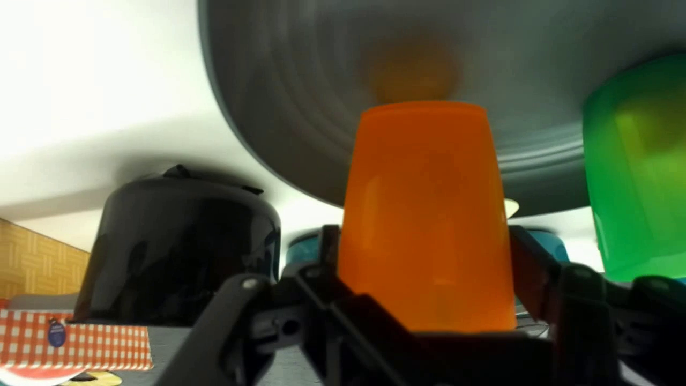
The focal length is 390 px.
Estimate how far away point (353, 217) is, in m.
0.144
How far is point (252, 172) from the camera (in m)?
0.245
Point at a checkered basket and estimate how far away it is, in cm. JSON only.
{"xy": [81, 340], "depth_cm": 32.6}
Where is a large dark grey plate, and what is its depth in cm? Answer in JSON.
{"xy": [278, 107], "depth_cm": 16.0}
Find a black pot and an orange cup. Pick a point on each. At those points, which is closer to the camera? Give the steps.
Black pot: pixel (182, 252), depth ≈ 20.6 cm
Orange cup: pixel (425, 214), depth ≈ 13.4 cm
Depths: 13.4 < 20.6
Closer: orange cup
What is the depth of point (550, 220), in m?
0.366
